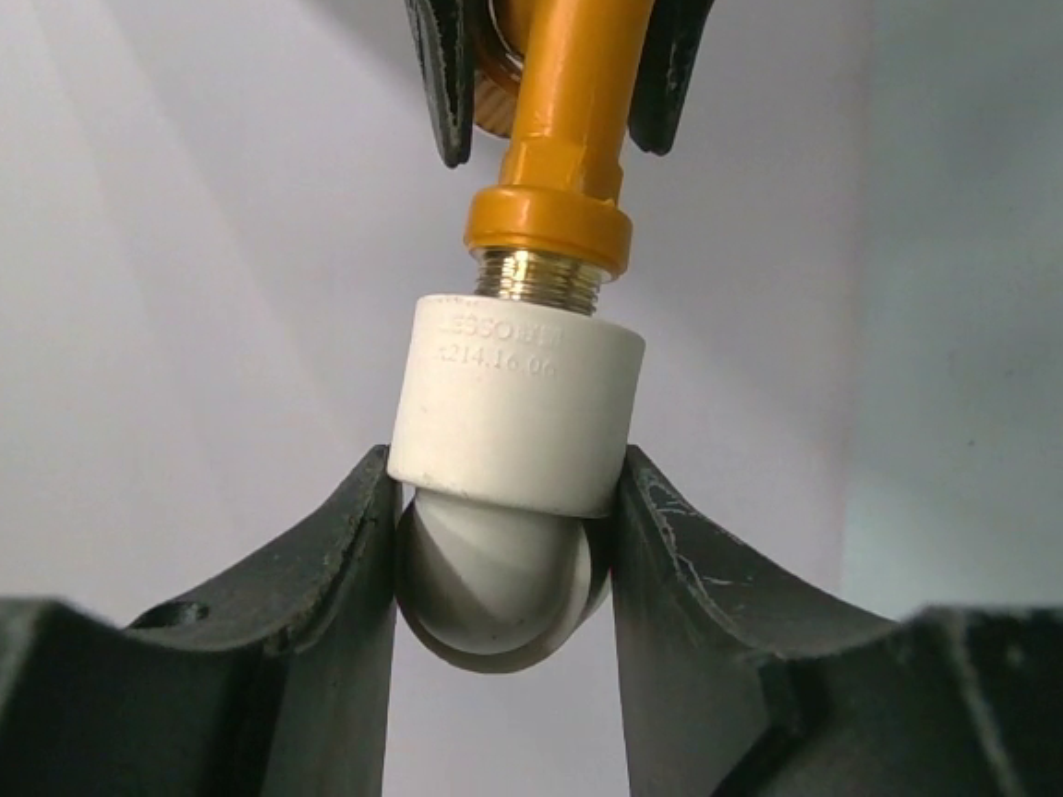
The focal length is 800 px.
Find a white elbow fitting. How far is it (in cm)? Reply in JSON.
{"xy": [512, 447], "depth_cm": 11.6}
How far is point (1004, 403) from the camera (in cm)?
50.6
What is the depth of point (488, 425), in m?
0.116
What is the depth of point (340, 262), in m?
0.751
